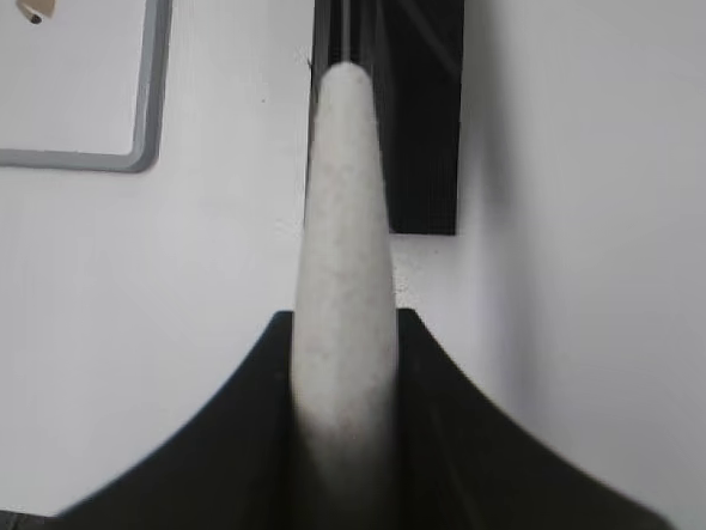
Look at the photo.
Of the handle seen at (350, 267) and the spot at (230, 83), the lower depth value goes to the handle seen at (350, 267).
